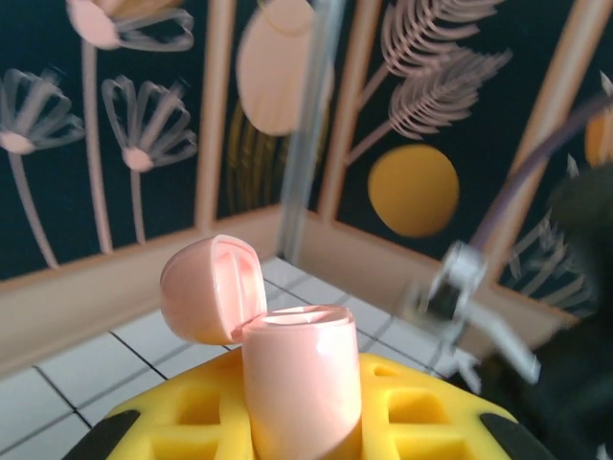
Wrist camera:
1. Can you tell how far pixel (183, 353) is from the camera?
Around 54.7 cm.
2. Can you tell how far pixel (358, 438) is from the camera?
Around 6.1 cm.
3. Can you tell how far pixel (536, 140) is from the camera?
Around 60.2 cm.
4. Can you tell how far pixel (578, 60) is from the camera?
Around 54.9 cm.
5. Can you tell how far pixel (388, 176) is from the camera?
Around 76.0 cm.
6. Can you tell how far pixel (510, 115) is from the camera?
Around 61.5 cm.
